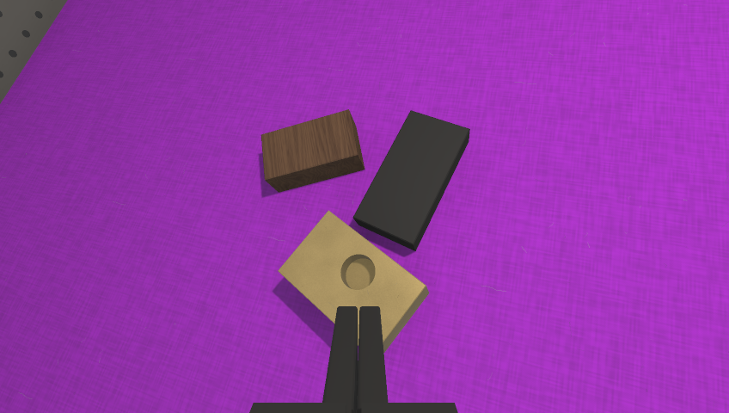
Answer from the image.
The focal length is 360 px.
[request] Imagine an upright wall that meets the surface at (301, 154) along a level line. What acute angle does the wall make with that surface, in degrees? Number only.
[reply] 90
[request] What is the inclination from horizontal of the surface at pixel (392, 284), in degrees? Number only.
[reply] 0
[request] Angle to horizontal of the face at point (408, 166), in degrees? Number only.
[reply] 0
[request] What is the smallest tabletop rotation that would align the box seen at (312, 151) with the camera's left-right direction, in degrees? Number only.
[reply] 10
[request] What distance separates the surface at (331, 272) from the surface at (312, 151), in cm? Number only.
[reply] 11.1
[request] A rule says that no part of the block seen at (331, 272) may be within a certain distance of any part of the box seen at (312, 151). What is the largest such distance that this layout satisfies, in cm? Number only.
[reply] 4.8
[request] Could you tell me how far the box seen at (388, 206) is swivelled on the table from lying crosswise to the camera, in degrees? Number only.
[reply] 62
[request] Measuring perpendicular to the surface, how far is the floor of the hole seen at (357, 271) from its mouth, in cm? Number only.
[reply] 1.4
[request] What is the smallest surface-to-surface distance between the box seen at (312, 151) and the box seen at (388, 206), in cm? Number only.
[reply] 2.0
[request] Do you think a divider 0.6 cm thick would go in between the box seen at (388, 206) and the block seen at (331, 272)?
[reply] yes
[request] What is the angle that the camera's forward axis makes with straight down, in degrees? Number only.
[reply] 24
